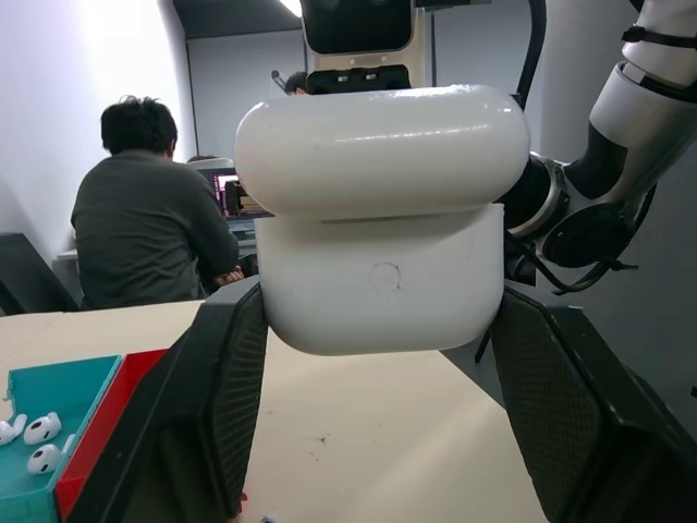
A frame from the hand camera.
Say whether the white case at (376, 255) is located less than 63 millimeters from the camera that shot this.
[A] No
[B] Yes
Answer:
A
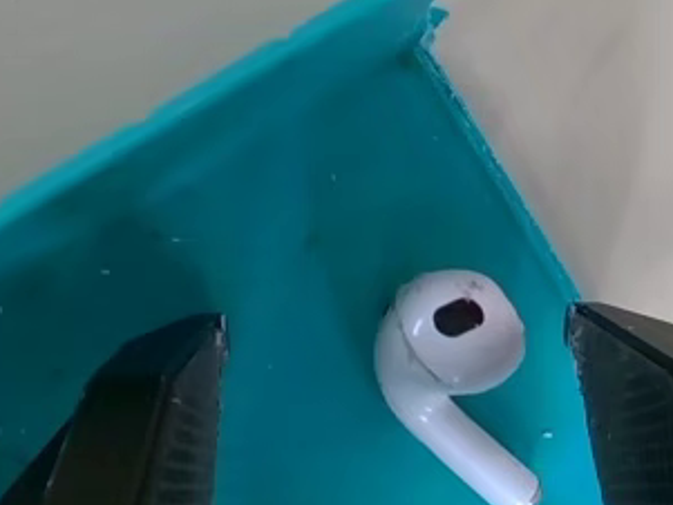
Say whether the earbud at (448, 374) is located less than 44 millimeters from the camera that shot this.
[A] Yes
[B] No
Answer:
B
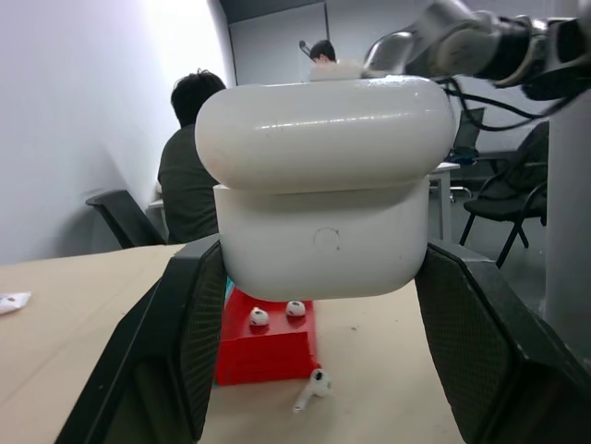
Say whether the case at (323, 185) is located less than 120 millimeters from the camera that shot this.
[A] Yes
[B] No
Answer:
A
